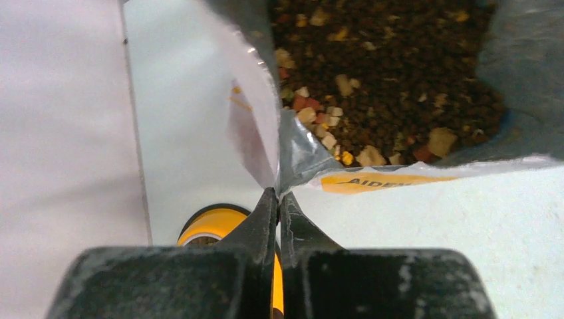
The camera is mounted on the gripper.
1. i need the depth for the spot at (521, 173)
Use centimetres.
Close to 29.5 centimeters.
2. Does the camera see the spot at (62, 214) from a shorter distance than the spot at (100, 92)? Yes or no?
yes
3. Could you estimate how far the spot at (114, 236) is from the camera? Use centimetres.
49.5 centimeters.
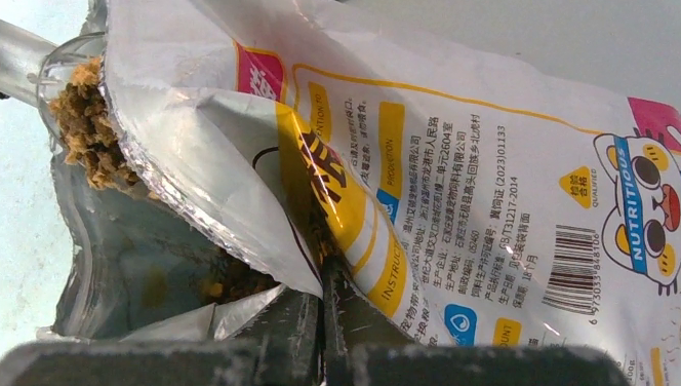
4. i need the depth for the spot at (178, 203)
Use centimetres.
Close to 10.2 centimeters.
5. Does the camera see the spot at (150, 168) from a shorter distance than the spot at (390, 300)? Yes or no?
yes
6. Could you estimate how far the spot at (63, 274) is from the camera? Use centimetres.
35.5 centimeters.
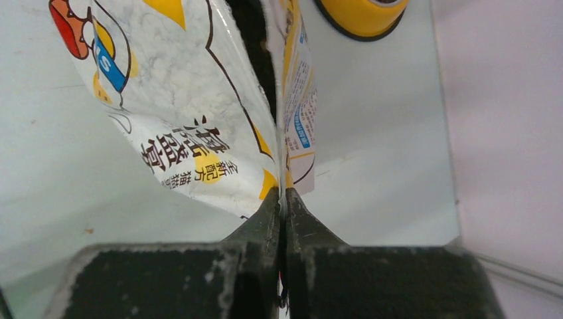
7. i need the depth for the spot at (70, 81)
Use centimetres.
Close to 28.9 centimeters.
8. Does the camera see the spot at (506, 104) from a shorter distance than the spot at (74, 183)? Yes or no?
no
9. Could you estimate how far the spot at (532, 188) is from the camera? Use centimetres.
50.1 centimeters.
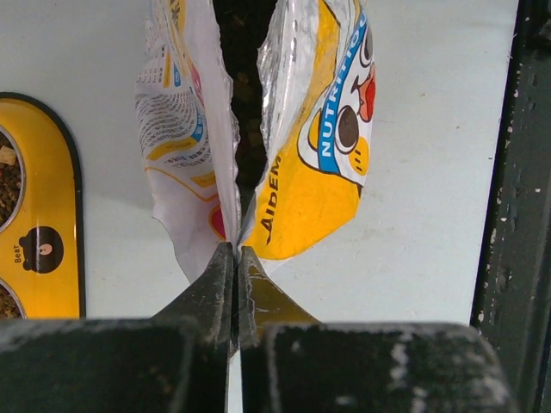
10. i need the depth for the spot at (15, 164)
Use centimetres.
Close to 40.2 centimeters.
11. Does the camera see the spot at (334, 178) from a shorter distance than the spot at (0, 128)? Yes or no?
yes
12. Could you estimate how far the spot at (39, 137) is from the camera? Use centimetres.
38.6 centimeters.
